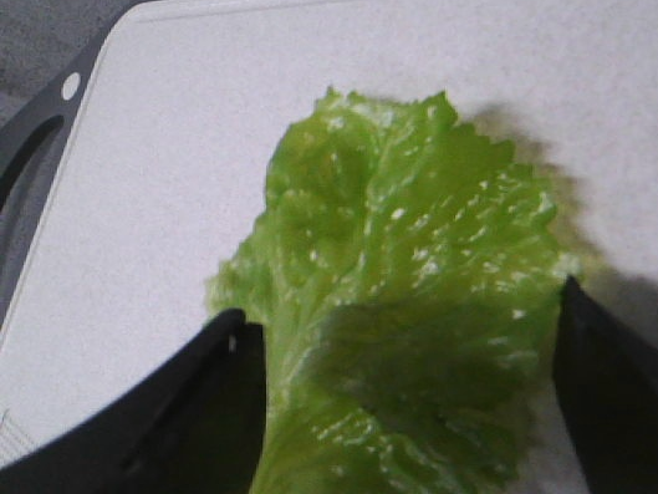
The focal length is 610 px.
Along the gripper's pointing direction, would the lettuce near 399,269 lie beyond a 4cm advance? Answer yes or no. No.
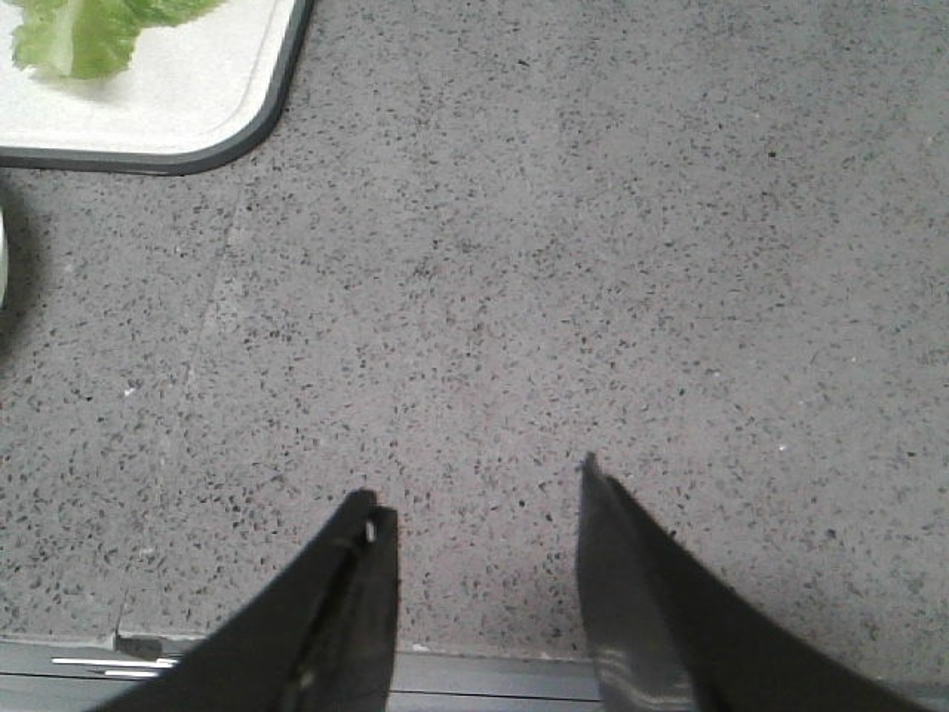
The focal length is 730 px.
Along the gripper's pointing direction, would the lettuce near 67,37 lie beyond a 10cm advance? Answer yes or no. Yes.
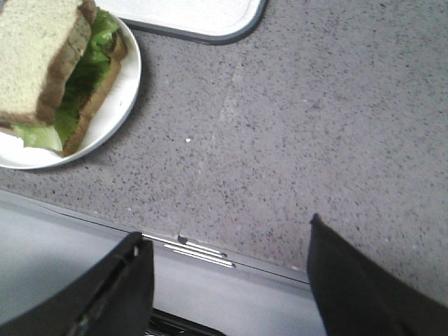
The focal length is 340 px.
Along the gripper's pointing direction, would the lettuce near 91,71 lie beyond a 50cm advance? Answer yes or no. No.
